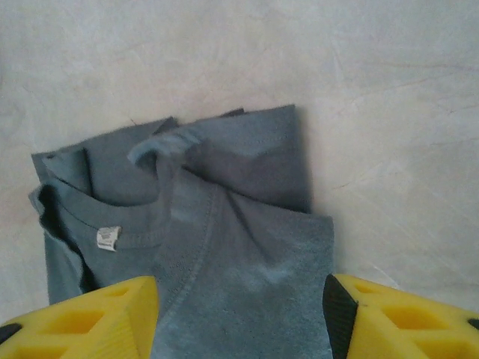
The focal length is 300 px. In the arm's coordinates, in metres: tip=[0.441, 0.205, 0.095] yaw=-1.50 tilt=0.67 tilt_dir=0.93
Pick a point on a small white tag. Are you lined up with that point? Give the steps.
Small white tag: pixel (107, 235)
Where the gripper would land, going straight down: (304, 246)
Gap right in the picture ≈ -0.156 m
Gap up in the picture ≈ -0.011 m (measured parallel to the ground, though from here the point appears above the landing spot)
Picture right, in the arm's axes = (cos(yaw), sin(yaw)) = (cos(-1.50), sin(-1.50)) = (0.071, -0.997)
Picture up, in the arm's axes = (-sin(yaw), cos(yaw)) = (0.997, 0.071)
Move = gap right × picture right + gap up × picture up = -0.156 × (0.071, -0.997) + (-0.011) × (0.997, 0.071) = (-0.022, 0.155) m
New position = tip + move = (0.441, 0.205) + (-0.022, 0.155) = (0.419, 0.360) m
Length of the move = √((-0.022)² + 0.155²) = 0.157 m
Lined up (within 0.02 m)? 0.157 ≥ 0.02, so no
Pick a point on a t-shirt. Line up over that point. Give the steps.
T-shirt: pixel (206, 196)
Where the gripper would land, going straight down: (304, 246)
Gap right in the picture ≈ -0.057 m
Gap up in the picture ≈ 0.023 m
Picture right, in the arm's axes = (cos(yaw), sin(yaw)) = (cos(-1.50), sin(-1.50)) = (0.071, -0.997)
Picture up, in the arm's axes = (-sin(yaw), cos(yaw)) = (0.997, 0.071)
Move = gap right × picture right + gap up × picture up = -0.057 × (0.071, -0.997) + 0.023 × (0.997, 0.071) = (0.019, 0.058) m
New position = tip + move = (0.441, 0.205) + (0.019, 0.058) = (0.460, 0.263) m
Length of the move = √(0.019² + 0.058²) = 0.061 m
Lined up before the move (within 0.02 m)? 0.061 ≥ 0.02, so no
